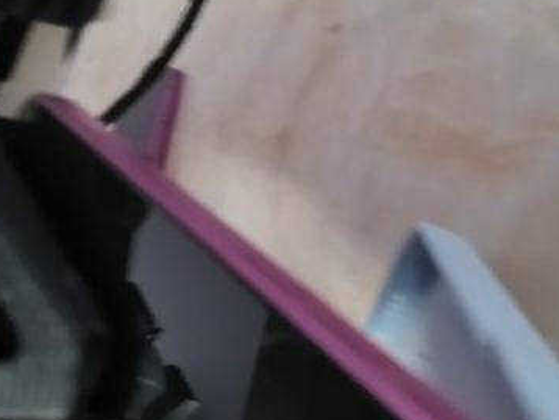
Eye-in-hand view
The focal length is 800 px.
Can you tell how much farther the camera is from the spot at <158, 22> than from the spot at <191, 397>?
Just about 37.7 cm.
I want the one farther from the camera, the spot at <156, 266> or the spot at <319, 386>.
The spot at <156, 266>, by depth.
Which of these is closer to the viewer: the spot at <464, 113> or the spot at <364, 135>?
The spot at <464, 113> is the nearer one.
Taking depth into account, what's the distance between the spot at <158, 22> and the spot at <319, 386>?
Just about 42.3 cm.
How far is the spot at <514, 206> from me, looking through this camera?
It's about 18.0 cm away.
